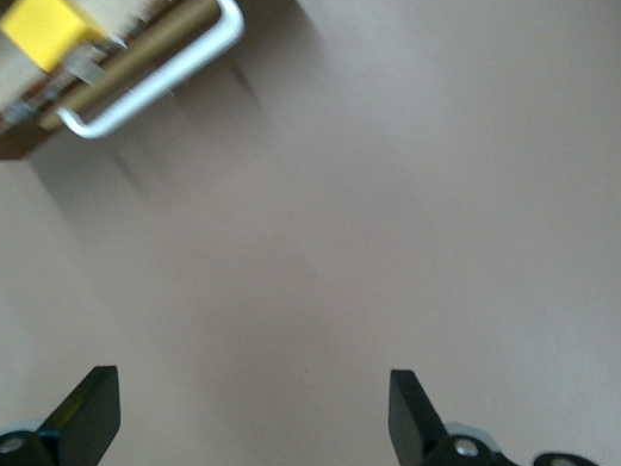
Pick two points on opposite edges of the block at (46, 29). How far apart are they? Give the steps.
Actual span ~ 5.4 cm
Opposite edges: (23, 53), (73, 3)
Span in pixels = sqrt((73 - 23)**2 + (53 - 3)**2) = 71 px
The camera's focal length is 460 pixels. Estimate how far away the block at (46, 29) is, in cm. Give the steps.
Depth = focal length * actual span / span in pixels = 460 * 5.4 / 71 = 35.0 cm
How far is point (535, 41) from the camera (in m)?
0.48
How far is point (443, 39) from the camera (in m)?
0.49
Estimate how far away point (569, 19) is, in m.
0.47
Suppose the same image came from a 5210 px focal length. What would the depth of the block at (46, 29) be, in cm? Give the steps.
Depth = focal length * actual span / span in pixels = 5210 * 5.4 / 71 = 396.3 cm
